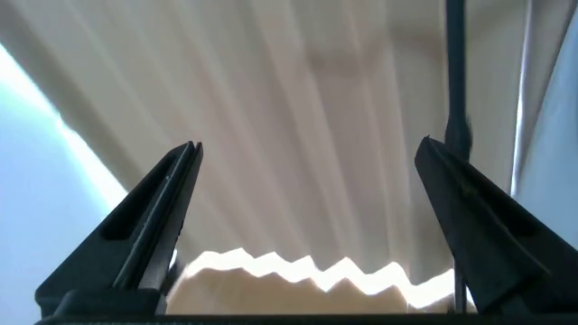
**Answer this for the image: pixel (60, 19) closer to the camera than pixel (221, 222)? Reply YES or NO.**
YES

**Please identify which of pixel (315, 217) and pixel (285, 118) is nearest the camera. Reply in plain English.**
Of pixel (315, 217) and pixel (285, 118), the lower depth value goes to pixel (285, 118).

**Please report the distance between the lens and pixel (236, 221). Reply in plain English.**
The distance between the camera and pixel (236, 221) comes out to 117 cm.

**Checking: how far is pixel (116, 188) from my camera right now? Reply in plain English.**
The depth at pixel (116, 188) is 124 cm.

